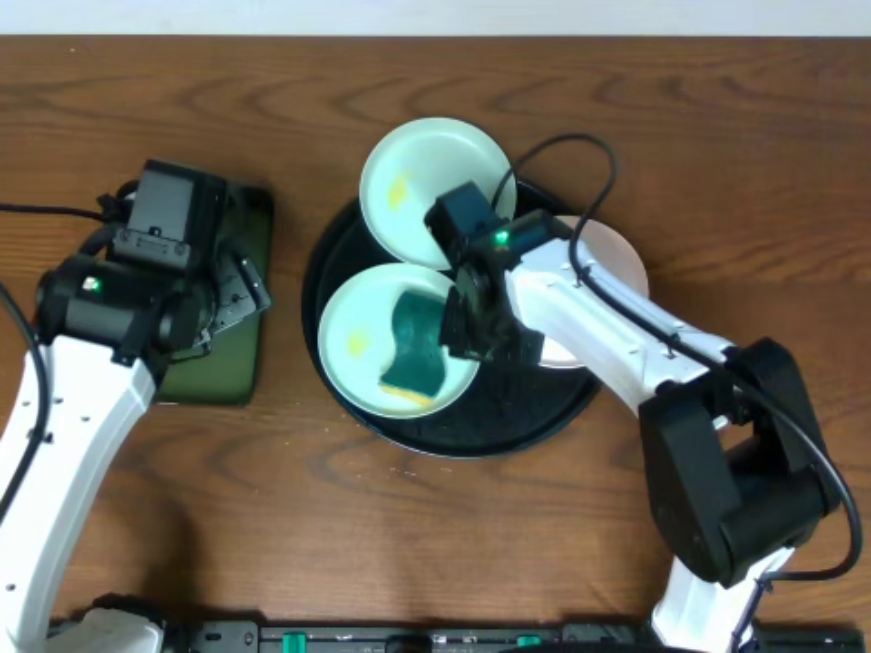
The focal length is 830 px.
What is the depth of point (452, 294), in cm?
83.1
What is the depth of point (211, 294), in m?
0.626
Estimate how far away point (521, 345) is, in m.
0.809
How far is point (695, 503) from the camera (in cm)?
46.8
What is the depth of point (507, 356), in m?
0.806
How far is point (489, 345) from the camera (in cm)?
79.7
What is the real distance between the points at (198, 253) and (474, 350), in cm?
34.4
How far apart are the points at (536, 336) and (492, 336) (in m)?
0.064
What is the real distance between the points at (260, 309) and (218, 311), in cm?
4.0
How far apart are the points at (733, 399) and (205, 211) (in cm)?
35.8
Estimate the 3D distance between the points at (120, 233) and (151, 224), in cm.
2.2
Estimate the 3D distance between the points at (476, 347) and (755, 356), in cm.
35.1
